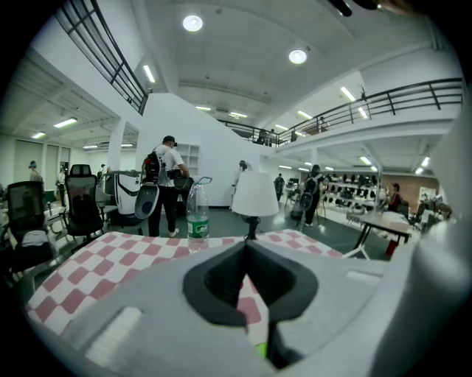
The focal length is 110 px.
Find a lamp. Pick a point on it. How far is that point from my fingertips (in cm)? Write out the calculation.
Where the fingertips would meet: at (249, 238), depth ≈ 11.0 cm
Lamp: at (254, 199), depth ≈ 41.1 cm
Ahead = object depth - fingertip depth = 41.1 - 11.0 = 30.1 cm
Right of the fingertips ≈ 4.2 cm
Down from the fingertips ≈ -0.8 cm
Total distance = √(ahead² + right² + down²) = √(30.1² + 4.2² + (-0.8)²) = 30.4 cm
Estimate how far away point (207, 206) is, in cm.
40.4
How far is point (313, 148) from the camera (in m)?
3.106
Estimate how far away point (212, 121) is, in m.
2.770
